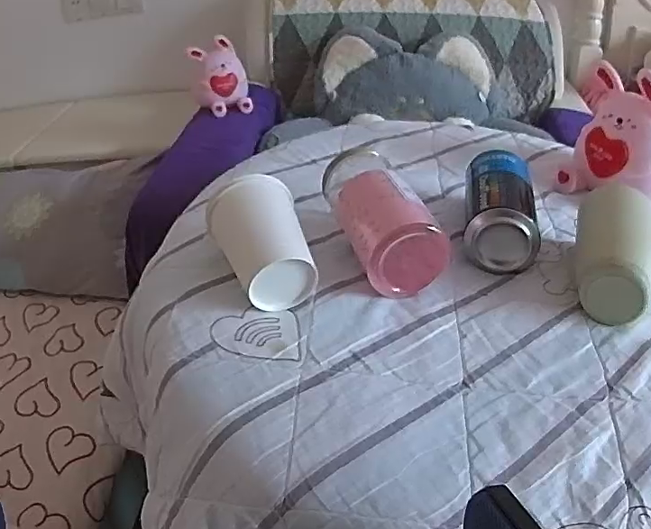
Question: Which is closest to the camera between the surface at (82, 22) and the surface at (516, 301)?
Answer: surface at (516, 301)

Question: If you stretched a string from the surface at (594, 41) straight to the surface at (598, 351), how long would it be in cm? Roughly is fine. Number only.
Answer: 120

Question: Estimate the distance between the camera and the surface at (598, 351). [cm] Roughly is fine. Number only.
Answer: 38

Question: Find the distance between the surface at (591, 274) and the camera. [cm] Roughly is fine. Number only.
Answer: 38

